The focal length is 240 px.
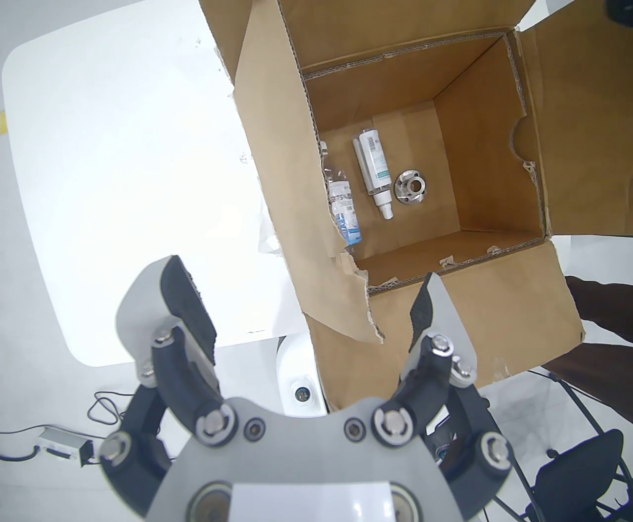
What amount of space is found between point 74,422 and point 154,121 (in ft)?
5.043

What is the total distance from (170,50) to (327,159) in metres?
0.304

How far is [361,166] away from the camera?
1.232ft

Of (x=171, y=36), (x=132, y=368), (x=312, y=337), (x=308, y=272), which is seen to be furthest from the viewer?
(x=132, y=368)

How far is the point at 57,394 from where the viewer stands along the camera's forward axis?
1.036 m

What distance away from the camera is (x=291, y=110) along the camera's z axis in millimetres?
148

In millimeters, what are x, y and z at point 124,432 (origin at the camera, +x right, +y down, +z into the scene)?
(-54, 50, 65)

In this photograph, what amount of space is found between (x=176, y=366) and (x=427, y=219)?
0.428 m

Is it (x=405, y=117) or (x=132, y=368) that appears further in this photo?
(x=132, y=368)

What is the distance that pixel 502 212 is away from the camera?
314 mm

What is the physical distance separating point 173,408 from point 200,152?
40.7 centimetres

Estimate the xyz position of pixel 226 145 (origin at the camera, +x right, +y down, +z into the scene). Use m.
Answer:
(-0.132, -0.191, 0.377)

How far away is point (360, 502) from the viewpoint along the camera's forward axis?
43mm

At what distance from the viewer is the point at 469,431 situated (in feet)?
0.217

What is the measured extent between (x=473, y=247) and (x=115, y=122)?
0.568 meters

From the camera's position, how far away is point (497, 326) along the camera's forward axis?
240 millimetres

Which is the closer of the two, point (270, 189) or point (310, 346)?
point (270, 189)

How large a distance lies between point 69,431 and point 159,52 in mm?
1696

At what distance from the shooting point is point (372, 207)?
0.398 metres

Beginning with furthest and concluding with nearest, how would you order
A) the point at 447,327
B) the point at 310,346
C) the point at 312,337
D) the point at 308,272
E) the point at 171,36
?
1. the point at 310,346
2. the point at 171,36
3. the point at 312,337
4. the point at 308,272
5. the point at 447,327

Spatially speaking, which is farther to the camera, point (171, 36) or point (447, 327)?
point (171, 36)

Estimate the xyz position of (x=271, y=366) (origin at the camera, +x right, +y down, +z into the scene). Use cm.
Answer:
(-16.7, 47.0, 107.1)

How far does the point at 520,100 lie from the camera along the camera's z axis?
0.775 ft
